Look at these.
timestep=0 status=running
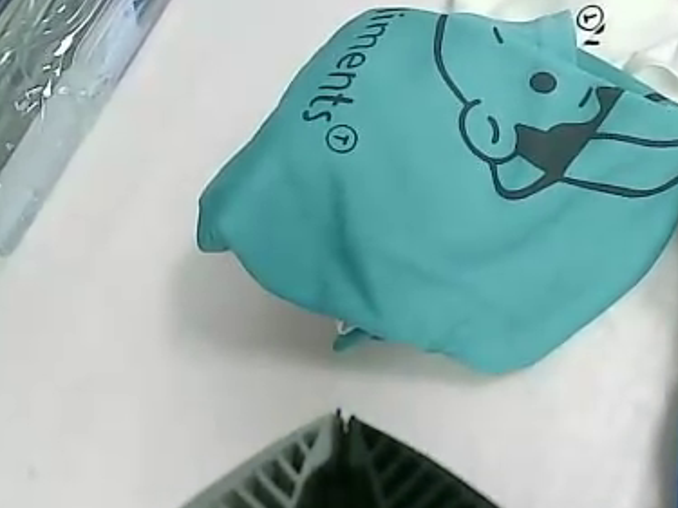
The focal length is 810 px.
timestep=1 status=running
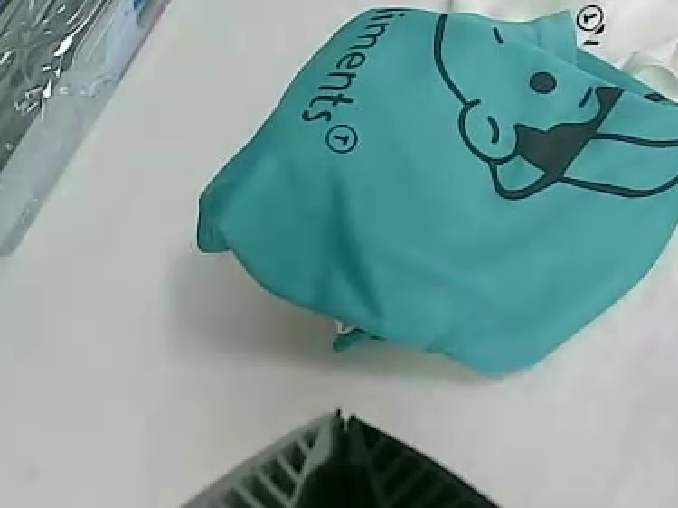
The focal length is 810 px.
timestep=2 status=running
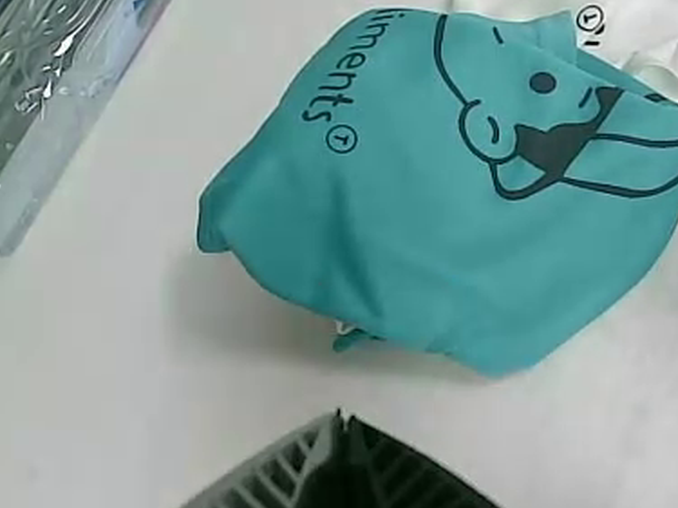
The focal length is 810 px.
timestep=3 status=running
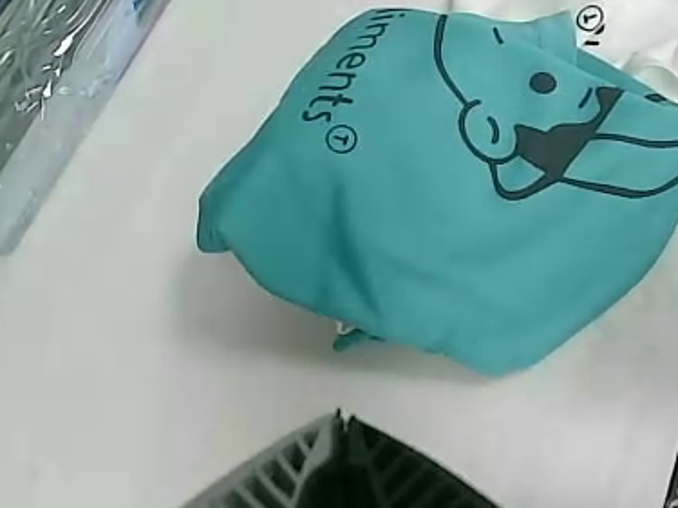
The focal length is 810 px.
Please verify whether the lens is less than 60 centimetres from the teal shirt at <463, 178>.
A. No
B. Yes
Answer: B. Yes
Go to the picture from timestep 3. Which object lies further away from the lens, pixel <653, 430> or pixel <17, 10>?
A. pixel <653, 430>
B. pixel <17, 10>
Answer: B. pixel <17, 10>
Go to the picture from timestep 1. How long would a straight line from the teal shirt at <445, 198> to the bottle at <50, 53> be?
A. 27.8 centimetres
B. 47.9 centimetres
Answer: A. 27.8 centimetres
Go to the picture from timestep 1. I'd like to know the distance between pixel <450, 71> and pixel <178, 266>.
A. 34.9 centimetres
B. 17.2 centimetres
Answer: B. 17.2 centimetres
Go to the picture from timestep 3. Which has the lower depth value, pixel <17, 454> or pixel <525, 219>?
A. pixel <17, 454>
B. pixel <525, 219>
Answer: B. pixel <525, 219>
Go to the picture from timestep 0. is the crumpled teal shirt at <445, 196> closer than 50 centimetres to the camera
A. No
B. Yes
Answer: B. Yes
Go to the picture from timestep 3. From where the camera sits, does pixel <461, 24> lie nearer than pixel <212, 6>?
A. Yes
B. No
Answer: A. Yes
